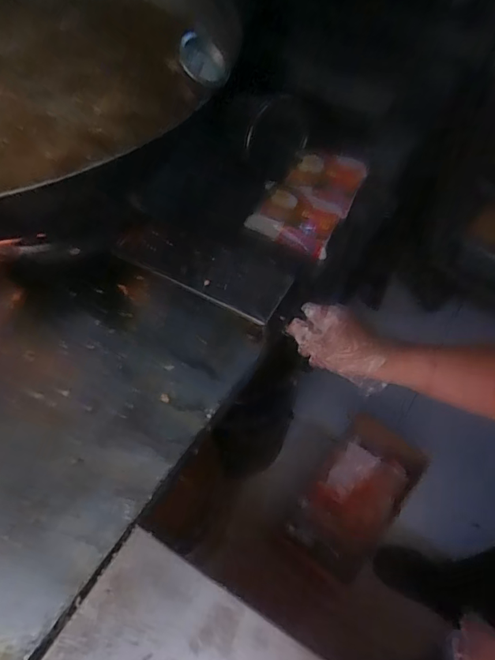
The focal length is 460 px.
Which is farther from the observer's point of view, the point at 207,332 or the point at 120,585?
the point at 207,332

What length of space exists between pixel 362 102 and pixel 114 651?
36.72 inches

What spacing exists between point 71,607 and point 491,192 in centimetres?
134.0

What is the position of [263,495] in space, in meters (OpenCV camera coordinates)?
(0.045, 0.450, 1.256)

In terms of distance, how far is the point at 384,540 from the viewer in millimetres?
1247

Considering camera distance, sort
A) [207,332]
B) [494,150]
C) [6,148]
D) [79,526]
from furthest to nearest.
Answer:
1. [494,150]
2. [207,332]
3. [79,526]
4. [6,148]

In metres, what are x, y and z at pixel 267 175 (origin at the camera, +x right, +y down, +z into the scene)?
(0.039, -0.291, 0.869)

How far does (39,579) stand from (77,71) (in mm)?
580

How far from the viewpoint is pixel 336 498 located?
1.269m

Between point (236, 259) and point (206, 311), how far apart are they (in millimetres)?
90

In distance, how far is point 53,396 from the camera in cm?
60.9

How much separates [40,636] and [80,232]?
48.1 cm

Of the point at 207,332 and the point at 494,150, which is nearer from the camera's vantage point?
the point at 207,332

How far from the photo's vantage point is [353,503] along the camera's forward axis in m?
1.260

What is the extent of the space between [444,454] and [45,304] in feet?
3.387

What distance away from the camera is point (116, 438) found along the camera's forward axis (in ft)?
1.864

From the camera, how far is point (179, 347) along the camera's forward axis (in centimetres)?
64.7

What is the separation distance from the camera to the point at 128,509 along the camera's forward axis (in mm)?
519

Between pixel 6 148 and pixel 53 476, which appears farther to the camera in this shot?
pixel 53 476

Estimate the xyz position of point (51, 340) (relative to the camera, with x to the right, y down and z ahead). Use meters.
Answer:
(-0.282, 0.015, 0.662)

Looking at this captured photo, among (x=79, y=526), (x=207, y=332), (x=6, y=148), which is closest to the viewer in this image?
(x=6, y=148)

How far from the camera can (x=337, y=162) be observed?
800mm

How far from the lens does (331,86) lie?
0.806 m
